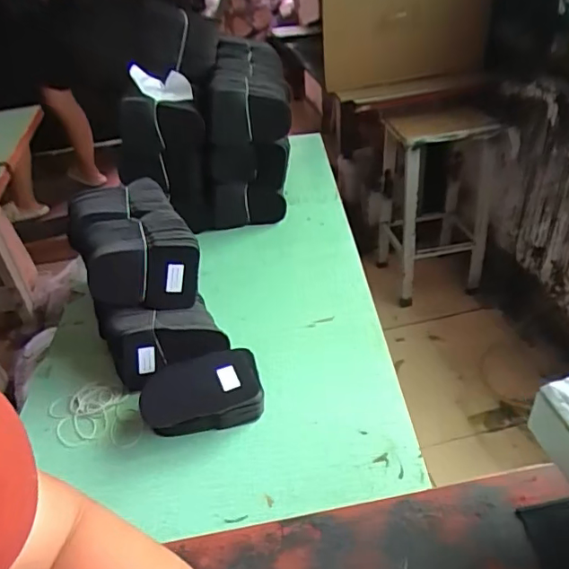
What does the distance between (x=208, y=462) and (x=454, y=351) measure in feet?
4.278

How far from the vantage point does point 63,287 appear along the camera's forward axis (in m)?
1.963

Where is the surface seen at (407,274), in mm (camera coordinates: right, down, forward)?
(445, -38, 1914)

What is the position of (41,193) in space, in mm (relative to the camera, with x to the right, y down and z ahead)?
(-1120, -420, 2430)

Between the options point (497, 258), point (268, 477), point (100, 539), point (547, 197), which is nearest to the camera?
point (100, 539)

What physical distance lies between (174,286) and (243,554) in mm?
367

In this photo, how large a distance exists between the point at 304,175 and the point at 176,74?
0.452 meters

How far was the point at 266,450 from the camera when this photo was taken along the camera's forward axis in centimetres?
65.5

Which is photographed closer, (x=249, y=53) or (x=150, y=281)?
(x=150, y=281)

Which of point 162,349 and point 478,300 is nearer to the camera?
point 162,349

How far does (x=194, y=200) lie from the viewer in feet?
3.381

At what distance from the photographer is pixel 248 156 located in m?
0.969

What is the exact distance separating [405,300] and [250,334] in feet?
4.155

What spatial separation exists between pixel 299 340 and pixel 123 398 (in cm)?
26.8

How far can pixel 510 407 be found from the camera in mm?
1540

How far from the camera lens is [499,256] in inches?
74.81

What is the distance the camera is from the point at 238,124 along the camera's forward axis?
0.931 metres

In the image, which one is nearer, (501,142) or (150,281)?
(150,281)

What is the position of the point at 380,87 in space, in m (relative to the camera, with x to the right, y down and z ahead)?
(0.301, -0.620, 1.658)

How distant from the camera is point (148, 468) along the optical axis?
63.5cm

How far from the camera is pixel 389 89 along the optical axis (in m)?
1.623

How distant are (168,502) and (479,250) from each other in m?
1.597

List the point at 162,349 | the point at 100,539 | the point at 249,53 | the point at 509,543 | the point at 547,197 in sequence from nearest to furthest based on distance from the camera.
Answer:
1. the point at 100,539
2. the point at 509,543
3. the point at 162,349
4. the point at 249,53
5. the point at 547,197
